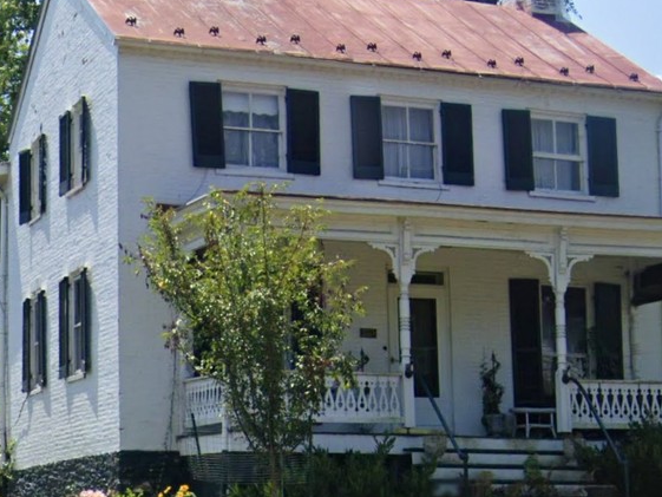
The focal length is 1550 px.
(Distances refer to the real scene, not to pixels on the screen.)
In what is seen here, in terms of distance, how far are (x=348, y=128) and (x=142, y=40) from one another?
12.1 ft

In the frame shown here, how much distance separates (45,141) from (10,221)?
2573 mm

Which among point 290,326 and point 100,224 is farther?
point 100,224

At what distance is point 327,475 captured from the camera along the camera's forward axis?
64.5 ft

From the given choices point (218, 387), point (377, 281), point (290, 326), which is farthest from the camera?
point (377, 281)

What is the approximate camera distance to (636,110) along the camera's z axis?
89.3 feet

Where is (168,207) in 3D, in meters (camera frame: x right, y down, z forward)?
(-2.42, -0.61, 22.98)

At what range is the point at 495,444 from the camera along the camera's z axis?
884 inches

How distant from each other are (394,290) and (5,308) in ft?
28.5

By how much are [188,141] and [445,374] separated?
556cm

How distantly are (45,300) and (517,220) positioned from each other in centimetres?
892

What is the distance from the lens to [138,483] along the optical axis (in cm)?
2259

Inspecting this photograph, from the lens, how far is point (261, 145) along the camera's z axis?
80.1 ft

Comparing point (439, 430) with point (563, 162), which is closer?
point (439, 430)

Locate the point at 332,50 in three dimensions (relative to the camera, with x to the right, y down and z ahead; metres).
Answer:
(0.02, -3.22, 25.19)

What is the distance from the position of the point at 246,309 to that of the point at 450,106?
11.2 m

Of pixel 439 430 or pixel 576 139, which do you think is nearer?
pixel 439 430

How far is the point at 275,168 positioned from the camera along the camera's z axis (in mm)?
24431

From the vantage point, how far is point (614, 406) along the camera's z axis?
77.6ft

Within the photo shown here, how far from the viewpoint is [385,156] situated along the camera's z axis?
82.8 ft

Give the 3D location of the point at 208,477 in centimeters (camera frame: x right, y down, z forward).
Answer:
(-169, 315, 2143)

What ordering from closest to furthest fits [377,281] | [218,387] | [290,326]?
[290,326] → [218,387] → [377,281]

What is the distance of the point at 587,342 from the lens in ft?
85.7
